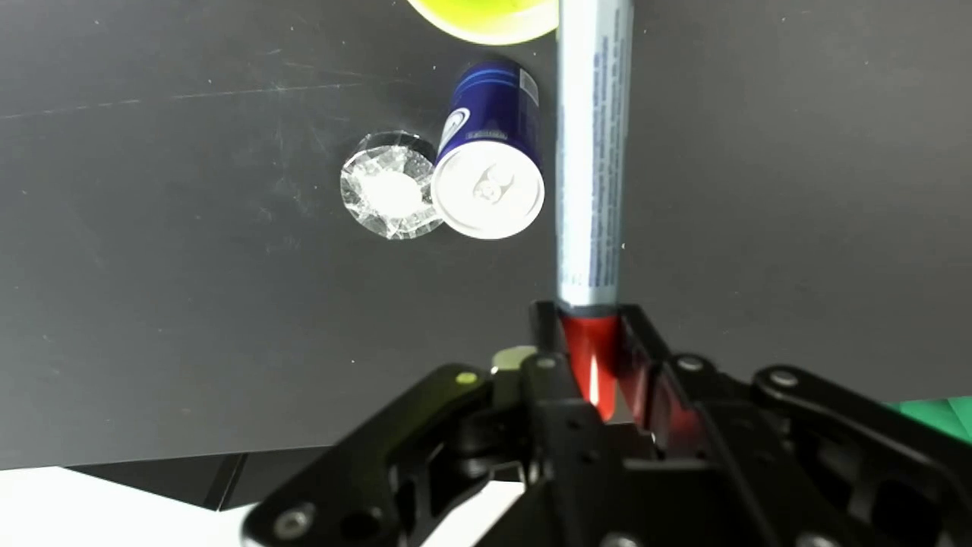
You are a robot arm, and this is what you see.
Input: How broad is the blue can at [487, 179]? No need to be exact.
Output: Approx. 5 centimetres
